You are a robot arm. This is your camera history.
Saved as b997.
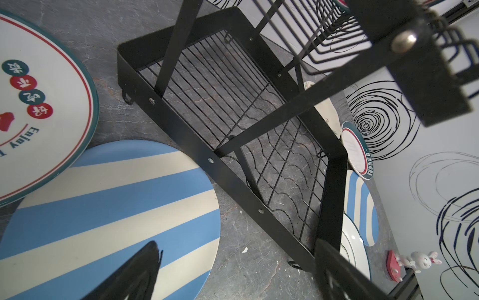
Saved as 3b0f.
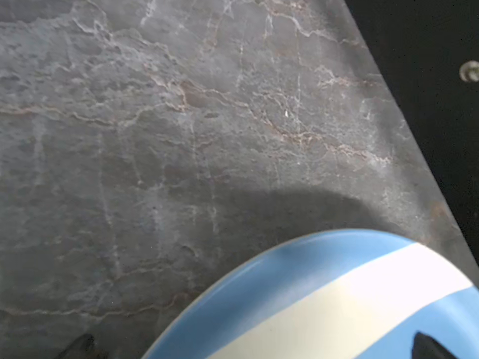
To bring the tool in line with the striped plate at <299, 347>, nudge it right.
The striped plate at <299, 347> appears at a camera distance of 12.9 cm.
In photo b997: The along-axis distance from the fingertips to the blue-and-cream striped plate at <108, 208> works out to 8.4 cm.
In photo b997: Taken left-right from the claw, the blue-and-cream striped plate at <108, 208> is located 14.4 cm left.
